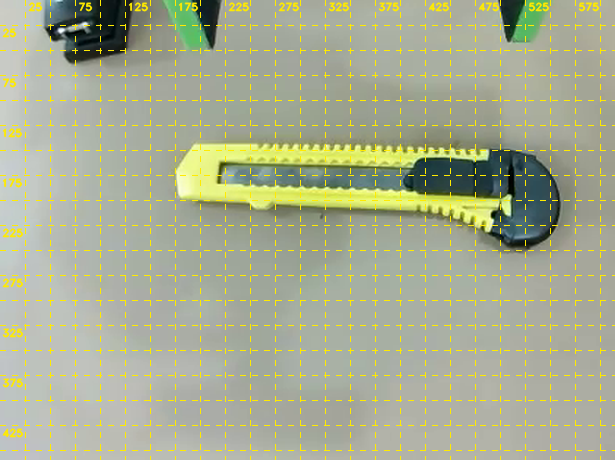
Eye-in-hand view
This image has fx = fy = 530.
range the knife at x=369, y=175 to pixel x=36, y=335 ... 155 mm
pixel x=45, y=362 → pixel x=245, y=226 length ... 106 mm
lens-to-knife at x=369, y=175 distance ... 196 mm
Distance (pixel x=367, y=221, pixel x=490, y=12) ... 109 mm
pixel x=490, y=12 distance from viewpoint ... 209 mm
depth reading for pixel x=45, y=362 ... 203 mm
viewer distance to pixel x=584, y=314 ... 178 mm
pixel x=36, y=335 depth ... 206 mm
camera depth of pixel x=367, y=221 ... 197 mm
